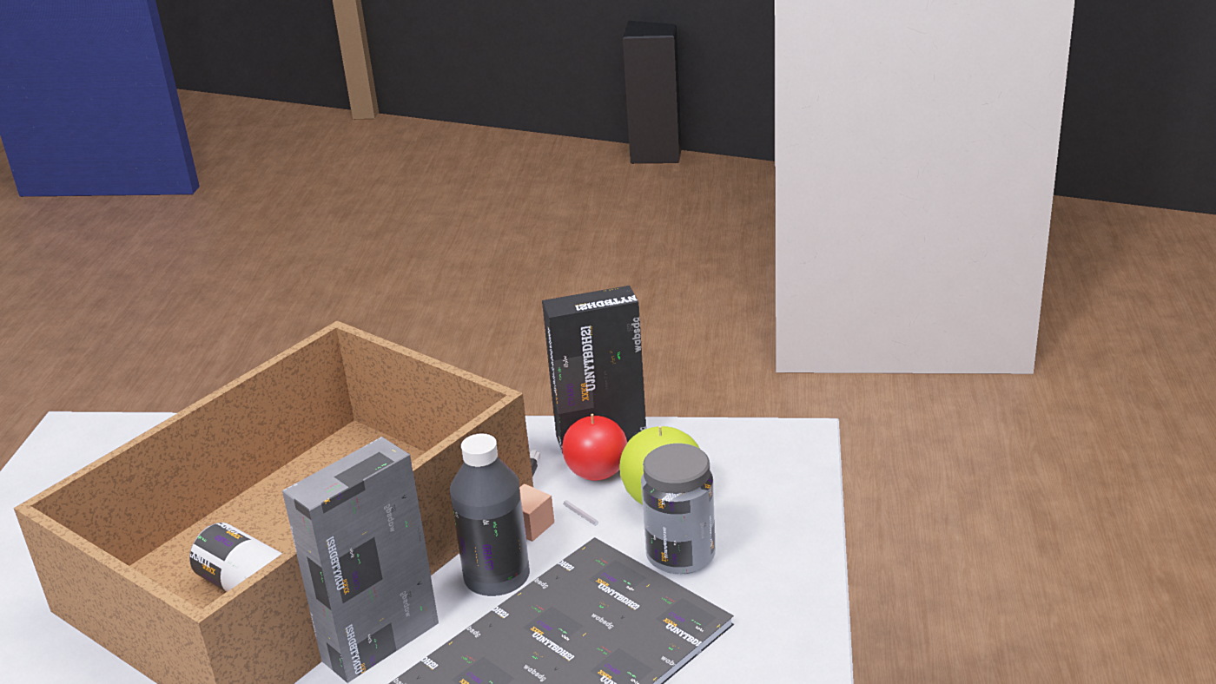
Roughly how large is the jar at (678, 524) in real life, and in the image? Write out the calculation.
Physical size ≈ 11.7 cm
Opposite edges: (674, 444), (682, 573)
Apparent size = √((682 − 674)² + (573 − 444)²) = 129 px
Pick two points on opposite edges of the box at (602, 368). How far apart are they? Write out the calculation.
Physical size ≈ 9.3 cm
Opposite edges: (550, 374), (641, 364)
Apparent size = √((641 − 550)² + (374 − 364)²) = 92 px
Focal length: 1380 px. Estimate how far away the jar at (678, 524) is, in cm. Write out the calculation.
Distance = focal length × physical size ÷ apparent size = 1380 × 11.7 ÷ 129 = 125.2 cm
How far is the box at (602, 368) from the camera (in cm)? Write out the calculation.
Distance = focal length × physical size ÷ apparent size = 1380 × 9.3 ÷ 92 = 139.5 cm
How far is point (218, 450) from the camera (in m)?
1.359
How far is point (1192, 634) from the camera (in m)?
2.225
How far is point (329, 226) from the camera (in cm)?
375.0
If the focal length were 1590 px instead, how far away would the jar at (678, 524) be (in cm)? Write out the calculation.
Distance = focal length × physical size ÷ apparent size = 1590 × 11.7 ÷ 129 = 144.2 cm
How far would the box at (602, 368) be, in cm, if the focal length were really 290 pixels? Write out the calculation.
Distance = focal length × physical size ÷ apparent size = 290 × 9.3 ÷ 92 = 29.3 cm
